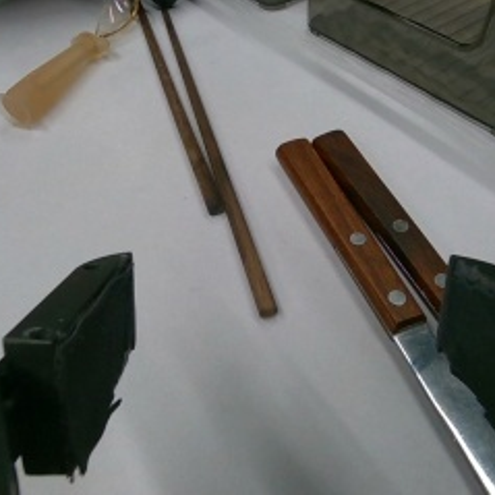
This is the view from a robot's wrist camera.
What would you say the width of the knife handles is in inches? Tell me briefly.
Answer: Somewhere near 0.6 inches.
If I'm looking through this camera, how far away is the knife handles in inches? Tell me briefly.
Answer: Roughly 6.7 inches.
